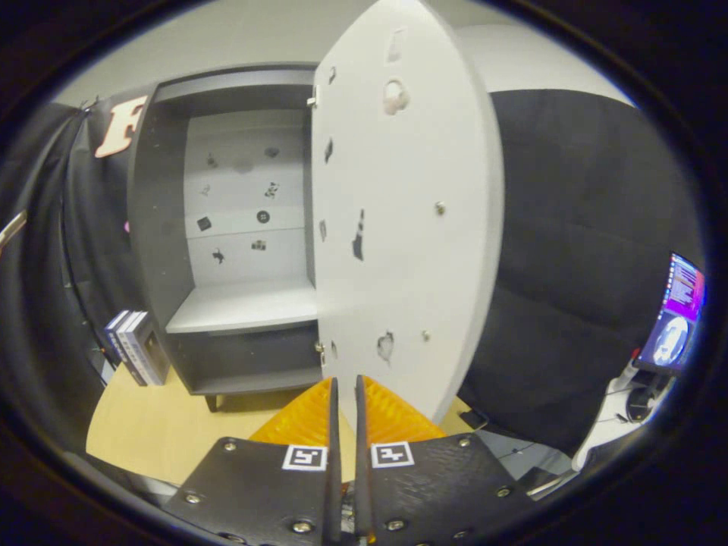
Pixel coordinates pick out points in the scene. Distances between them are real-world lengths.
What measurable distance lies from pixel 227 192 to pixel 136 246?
353 millimetres

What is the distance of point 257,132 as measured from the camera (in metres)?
0.559

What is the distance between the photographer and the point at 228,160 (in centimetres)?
55.5

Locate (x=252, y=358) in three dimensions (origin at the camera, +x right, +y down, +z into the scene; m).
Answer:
(-0.291, 0.255, 0.568)

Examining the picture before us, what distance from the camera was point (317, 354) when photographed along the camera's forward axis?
0.612 metres

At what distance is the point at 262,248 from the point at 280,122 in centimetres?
44.3

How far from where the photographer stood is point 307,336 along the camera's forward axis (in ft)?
2.249

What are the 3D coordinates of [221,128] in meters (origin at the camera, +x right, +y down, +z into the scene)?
(-0.395, -0.487, 0.510)

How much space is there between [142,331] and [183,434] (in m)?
0.360

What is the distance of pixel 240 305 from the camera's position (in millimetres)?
507

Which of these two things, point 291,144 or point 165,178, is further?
point 291,144

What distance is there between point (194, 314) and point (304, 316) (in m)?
0.247

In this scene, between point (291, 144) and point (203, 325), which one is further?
point (291, 144)

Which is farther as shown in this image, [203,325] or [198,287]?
[198,287]

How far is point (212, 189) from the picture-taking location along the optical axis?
0.563 m

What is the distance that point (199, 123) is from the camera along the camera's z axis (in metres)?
0.471

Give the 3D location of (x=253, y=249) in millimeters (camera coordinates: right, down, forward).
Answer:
(-313, -79, 658)

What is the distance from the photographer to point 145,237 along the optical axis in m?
0.328

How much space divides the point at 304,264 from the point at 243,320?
327mm

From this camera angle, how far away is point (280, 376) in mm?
514

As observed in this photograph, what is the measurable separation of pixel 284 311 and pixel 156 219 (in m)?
0.365
